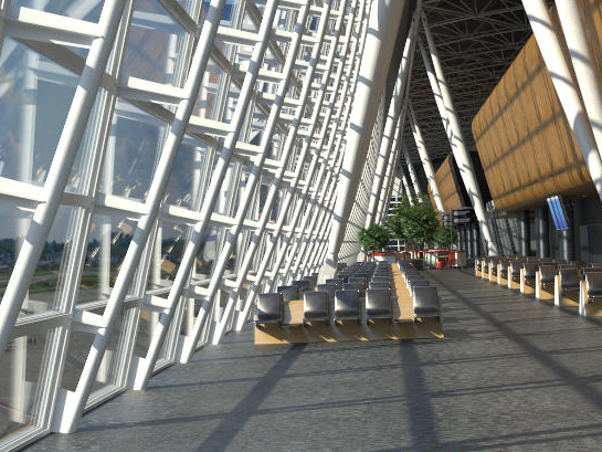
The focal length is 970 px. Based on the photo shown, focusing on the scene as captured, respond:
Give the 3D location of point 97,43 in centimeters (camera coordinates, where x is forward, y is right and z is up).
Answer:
(632, -131, 117)

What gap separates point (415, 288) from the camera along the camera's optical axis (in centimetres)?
1682

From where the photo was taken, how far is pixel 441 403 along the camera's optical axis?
9.81 meters

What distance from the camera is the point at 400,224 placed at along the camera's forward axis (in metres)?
59.9

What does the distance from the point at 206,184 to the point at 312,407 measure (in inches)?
213

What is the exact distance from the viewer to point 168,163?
902cm

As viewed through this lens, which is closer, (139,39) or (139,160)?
(139,39)

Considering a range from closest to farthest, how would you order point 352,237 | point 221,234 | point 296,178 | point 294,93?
point 221,234 < point 296,178 < point 294,93 < point 352,237

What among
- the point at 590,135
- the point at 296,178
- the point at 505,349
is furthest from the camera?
the point at 590,135

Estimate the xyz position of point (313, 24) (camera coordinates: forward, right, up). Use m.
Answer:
(23.82, 0.29, 4.85)

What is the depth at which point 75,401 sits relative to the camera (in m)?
9.05

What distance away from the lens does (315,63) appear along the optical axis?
17.1 meters

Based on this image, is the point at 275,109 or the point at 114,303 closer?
the point at 114,303

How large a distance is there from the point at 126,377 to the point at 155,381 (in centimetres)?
76

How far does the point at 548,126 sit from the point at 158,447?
25991 millimetres

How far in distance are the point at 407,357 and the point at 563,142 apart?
18.2m

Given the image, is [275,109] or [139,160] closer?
[139,160]

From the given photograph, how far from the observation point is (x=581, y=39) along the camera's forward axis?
23.0 metres

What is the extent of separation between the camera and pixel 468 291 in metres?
31.1

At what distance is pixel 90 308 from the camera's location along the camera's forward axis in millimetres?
9706

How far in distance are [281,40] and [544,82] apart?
15.7 meters

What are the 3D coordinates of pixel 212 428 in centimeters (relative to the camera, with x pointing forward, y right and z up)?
(900, -83, -189)

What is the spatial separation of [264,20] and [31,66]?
193 inches
